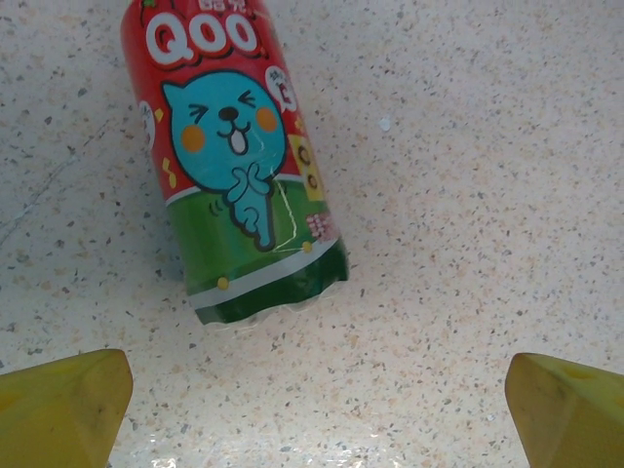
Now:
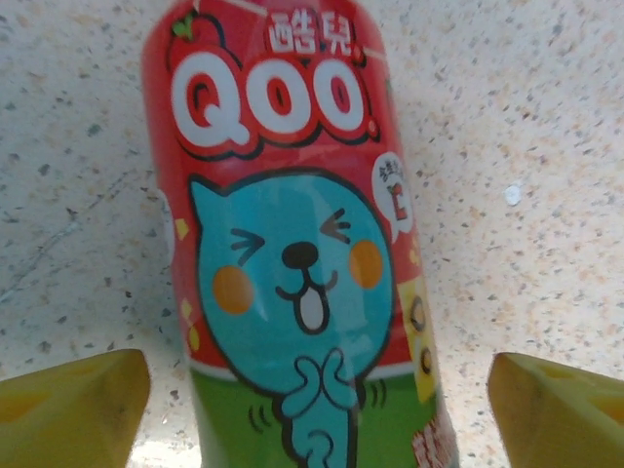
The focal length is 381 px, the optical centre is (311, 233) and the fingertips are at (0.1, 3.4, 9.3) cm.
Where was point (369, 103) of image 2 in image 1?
[259, 38]
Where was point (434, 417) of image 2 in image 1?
[321, 213]
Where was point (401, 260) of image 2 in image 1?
[288, 123]
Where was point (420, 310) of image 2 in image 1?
[306, 154]
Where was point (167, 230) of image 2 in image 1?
[148, 123]
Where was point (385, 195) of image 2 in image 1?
[275, 87]
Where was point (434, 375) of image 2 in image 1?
[319, 193]
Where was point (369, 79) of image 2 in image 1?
[258, 27]
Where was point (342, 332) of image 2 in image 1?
[257, 153]
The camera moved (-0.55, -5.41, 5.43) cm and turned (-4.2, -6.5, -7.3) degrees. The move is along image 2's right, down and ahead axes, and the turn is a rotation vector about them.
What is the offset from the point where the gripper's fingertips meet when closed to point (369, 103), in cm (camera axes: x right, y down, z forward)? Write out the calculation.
Match in image 1: (259, 38)
Lens distortion: small
Corrected for the turn = (259, 38) rotated by (4.2, 6.5, 7.3) degrees = (329, 0)
Shift in y = 0 - 103 = -103 px
Pixels from centre = 0 - 233 = -233 px
Depth = (focal length · move down - pixels from centre · move ahead) / shift = (381 · (-5.41) - (-233) · 5.43) / (-103) = (-2061.21 - (-1265.19)) / (-103) = -796.02 / (-103) = 7.7 cm
Right of the camera = (x - centre x) · depth / focal length = (369 - 311) · 7.7 / 381 = 1.2 cm
Down from the camera = (y - centre y) · depth / focal length = (103 - 233) · 7.7 / 381 = -2.6 cm
Offset = (right, down, depth) - fingertips = (1.2, -2.6, 7.7) - (0.1, 3.4, 9.3) = (1.1, -6.0, -1.6) cm
Would closing now pinch that exact spot? no
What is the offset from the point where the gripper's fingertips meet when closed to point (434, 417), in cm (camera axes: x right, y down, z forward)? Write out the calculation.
Match in image 1: (321, 213)
Lens distortion: small
Corrected for the turn = (321, 213) rotated by (4.2, 6.5, 7.3) degrees = (369, 189)
Shift in y = 189 - 417 = -228 px
Pixels from centre = 189 - 233 = -44 px
Depth = (focal length · move down - pixels from centre · move ahead) / shift = (381 · (-5.41) - (-44) · 5.43) / (-228) = (-2061.21 - (-238.92)) / (-228) = -1822.29 / (-228) = 8.0 cm
Right of the camera = (x - centre x) · depth / focal length = (434 - 311) · 8.0 / 381 = 2.6 cm
Down from the camera = (y - centre y) · depth / focal length = (417 - 233) · 8.0 / 381 = 3.9 cm
Offset = (right, down, depth) - fingertips = (2.6, 3.9, 8.0) - (0.1, 3.4, 9.3) = (2.5, 0.5, -1.3) cm
Would closing now pinch that exact spot? maybe
